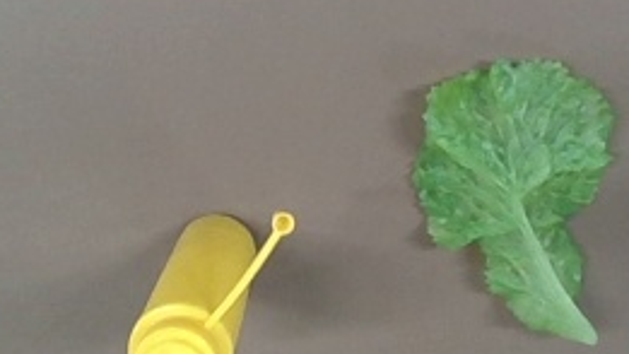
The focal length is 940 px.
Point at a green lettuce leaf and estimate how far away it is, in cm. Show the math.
Position in the image: (516, 148)
Opposite edges: (502, 297), (521, 62)
Apparent size = sqrt((521 - 502)^2 + (297 - 62)^2) = 236 px
Real size ≈ 13.9 cm
Distance from the camera = focal length * real size / apparent size = 940 * 13.9 / 236 = 55.4 cm
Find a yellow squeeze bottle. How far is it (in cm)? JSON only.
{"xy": [184, 338], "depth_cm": 41.0}
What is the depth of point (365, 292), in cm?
56.3
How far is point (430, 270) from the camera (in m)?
0.561
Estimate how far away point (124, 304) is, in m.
0.562
